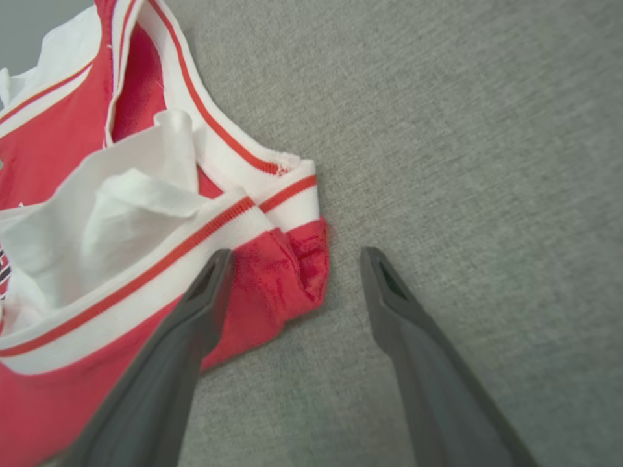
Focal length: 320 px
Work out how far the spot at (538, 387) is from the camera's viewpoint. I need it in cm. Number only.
8.0
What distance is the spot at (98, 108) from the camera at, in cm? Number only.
17.5
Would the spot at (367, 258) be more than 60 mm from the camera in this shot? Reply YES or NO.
YES.
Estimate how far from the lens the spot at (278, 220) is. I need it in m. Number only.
0.106
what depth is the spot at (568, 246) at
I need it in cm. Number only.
8.1
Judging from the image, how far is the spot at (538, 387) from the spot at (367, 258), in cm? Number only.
5.1
